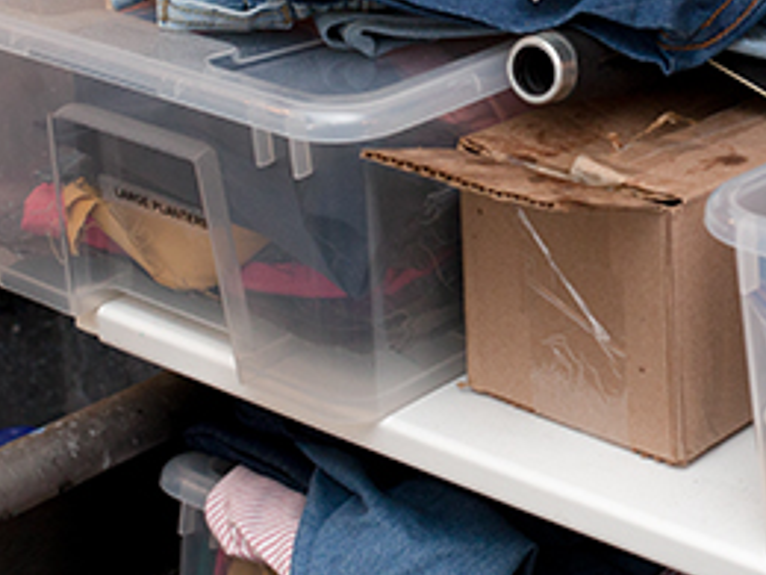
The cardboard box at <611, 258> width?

Around 5.4 in, I'd say.

